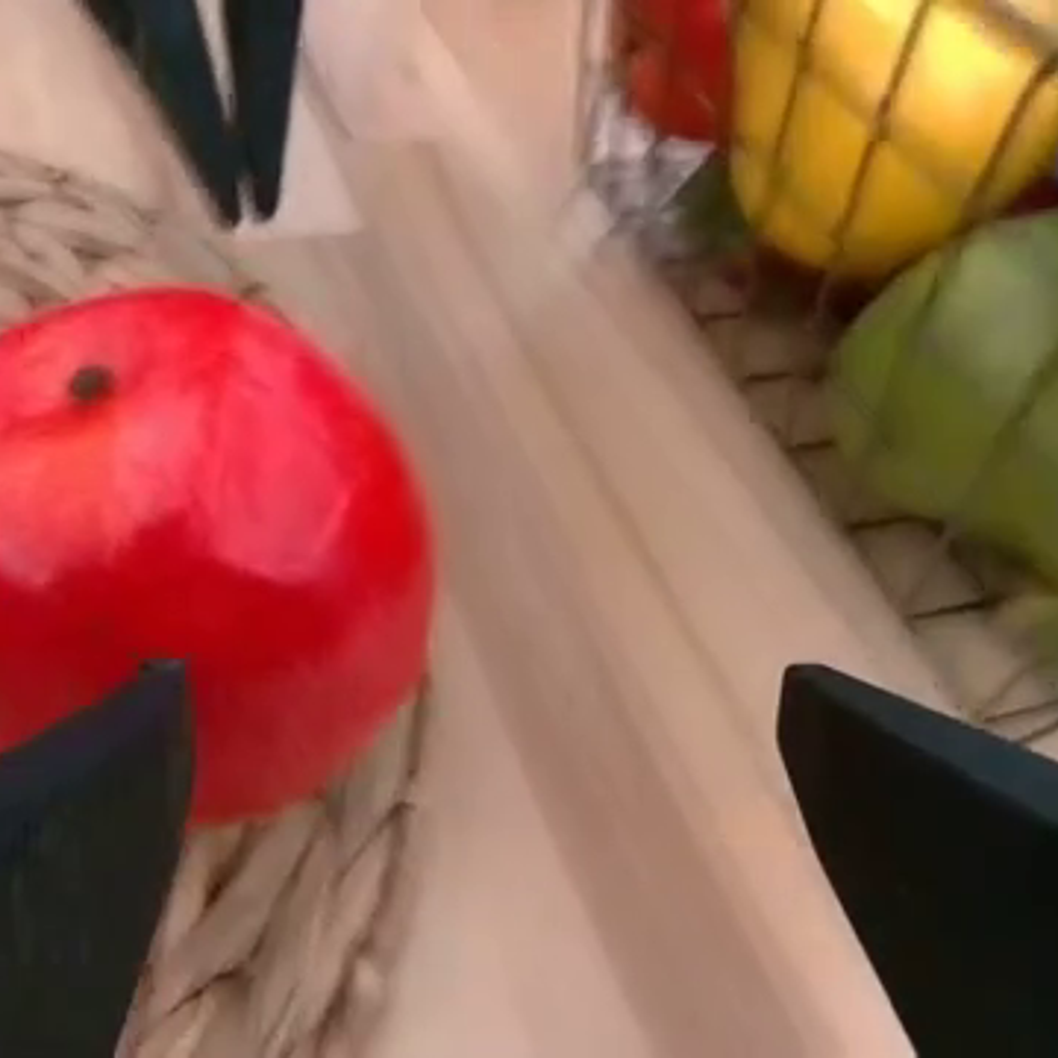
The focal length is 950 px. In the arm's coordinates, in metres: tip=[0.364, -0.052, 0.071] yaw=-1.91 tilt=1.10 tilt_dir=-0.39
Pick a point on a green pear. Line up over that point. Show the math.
Green pear: pixel (1009, 365)
Where the gripper would land: (427, 940)
Gap right in the picture ≈ 0.110 m
Gap up in the picture ≈ 0.093 m
Picture right, in the arm's axes = (cos(yaw), sin(yaw)) = (cos(-1.91), sin(-1.91)) = (-0.333, -0.943)
Picture up, in the arm's axes = (-sin(yaw), cos(yaw)) = (0.943, -0.333)
Move = gap right * picture right + gap up * picture up = 0.110 * (-0.333, -0.943) + 0.093 * (0.943, -0.333) = (0.051, -0.135) m
Goal = tip + move = (0.364, -0.052) + (0.051, -0.135) = (0.415, -0.187) m
Distance to move = sqrt(0.051^2 + (-0.135)^2) = 0.144 m
Lined up before the move (within 0.02 m)? 0.144 >= 0.02, so no
